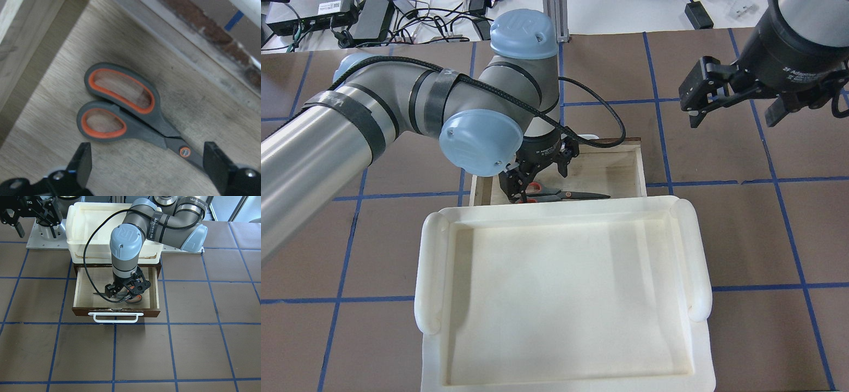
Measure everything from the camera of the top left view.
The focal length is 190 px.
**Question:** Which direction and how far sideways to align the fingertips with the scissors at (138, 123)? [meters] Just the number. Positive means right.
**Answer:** -0.007

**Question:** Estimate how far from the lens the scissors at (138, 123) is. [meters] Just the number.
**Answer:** 0.180

